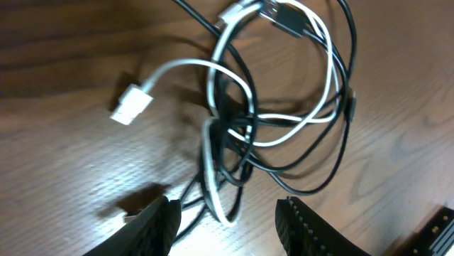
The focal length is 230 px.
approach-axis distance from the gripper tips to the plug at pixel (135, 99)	6.7 centimeters
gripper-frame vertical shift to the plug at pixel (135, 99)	up 2.5 centimeters
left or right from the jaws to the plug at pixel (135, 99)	left
